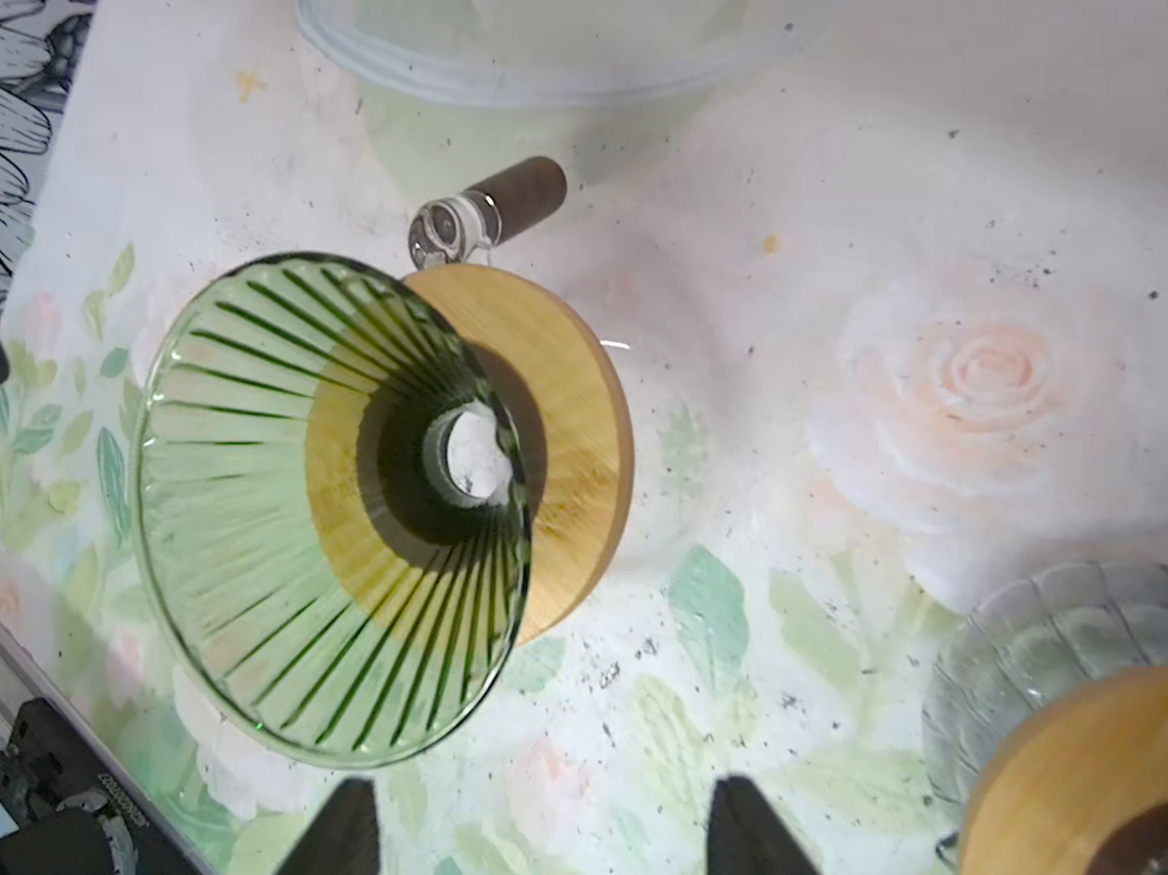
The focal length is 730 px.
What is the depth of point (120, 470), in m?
0.438
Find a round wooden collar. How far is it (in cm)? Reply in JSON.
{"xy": [536, 346], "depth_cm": 18.8}
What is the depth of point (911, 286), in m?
0.262
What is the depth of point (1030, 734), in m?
0.154
